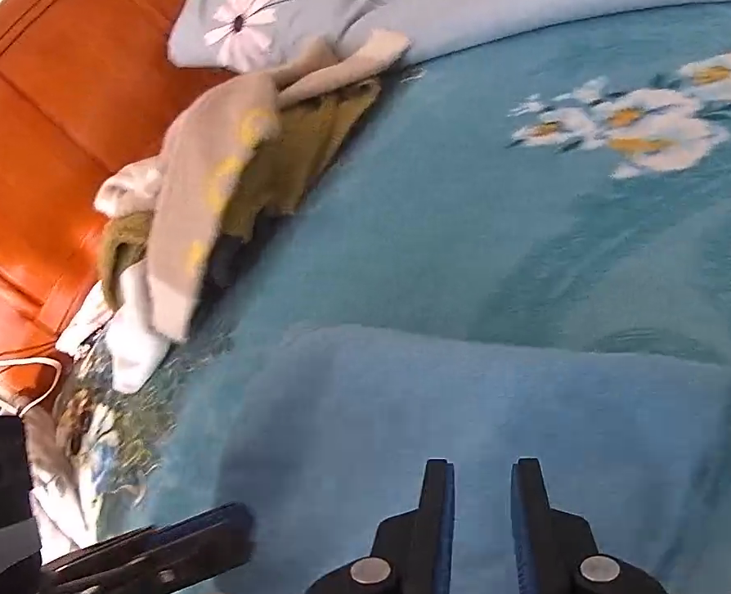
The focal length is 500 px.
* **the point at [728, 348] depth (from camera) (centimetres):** 16.9
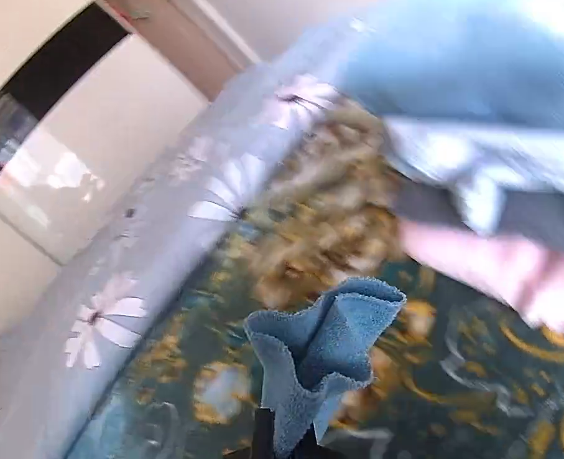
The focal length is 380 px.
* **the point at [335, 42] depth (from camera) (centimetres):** 66.0
